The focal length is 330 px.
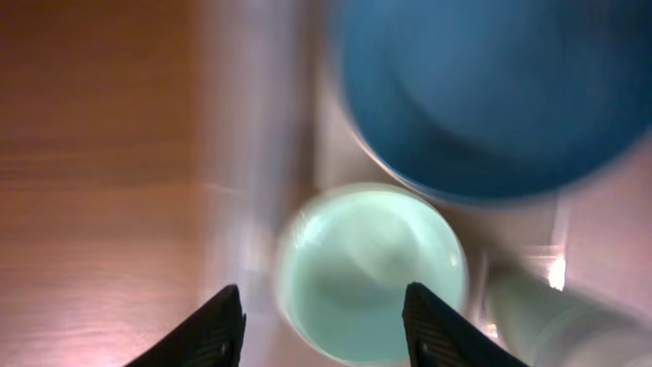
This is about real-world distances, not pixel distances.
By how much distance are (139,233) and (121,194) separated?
0.122ft

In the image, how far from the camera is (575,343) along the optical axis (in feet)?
0.608

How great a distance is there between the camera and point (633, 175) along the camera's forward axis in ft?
0.920

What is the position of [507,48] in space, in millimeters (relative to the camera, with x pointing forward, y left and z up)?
(246, -136, 102)

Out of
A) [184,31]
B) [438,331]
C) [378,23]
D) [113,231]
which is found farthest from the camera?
[113,231]

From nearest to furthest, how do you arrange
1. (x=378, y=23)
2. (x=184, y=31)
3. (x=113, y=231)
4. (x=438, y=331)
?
(x=438, y=331) < (x=378, y=23) < (x=184, y=31) < (x=113, y=231)

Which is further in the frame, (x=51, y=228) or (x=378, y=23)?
(x=51, y=228)

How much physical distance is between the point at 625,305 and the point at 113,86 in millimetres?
484

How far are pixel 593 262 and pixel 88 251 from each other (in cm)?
44.6

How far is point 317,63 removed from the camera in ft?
0.881

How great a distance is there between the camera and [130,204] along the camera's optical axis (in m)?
0.283

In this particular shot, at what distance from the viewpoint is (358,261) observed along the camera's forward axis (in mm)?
284

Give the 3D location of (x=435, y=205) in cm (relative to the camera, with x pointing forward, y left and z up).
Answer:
(28.4, -9.3, -1.8)

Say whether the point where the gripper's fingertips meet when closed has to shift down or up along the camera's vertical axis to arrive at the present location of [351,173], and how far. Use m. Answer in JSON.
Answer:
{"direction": "up", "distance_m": 0.043}

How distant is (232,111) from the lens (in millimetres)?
273

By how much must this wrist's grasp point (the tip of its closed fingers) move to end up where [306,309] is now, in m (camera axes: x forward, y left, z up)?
(0.154, 0.015, -0.061)

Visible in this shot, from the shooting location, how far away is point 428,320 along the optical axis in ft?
0.243

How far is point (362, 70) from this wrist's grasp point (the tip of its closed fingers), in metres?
0.184

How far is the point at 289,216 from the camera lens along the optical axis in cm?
28.5

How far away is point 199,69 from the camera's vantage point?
0.269 metres

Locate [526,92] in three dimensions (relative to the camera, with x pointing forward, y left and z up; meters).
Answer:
(0.248, -0.151, 0.070)

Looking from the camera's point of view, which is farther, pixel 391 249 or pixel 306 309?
pixel 391 249

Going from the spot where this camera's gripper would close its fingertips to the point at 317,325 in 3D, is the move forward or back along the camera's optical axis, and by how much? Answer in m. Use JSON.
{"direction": "forward", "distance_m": 0.149}

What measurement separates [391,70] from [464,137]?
0.247ft

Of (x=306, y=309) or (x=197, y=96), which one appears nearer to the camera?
(x=306, y=309)

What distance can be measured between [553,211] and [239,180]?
271 millimetres

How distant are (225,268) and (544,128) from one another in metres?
0.279
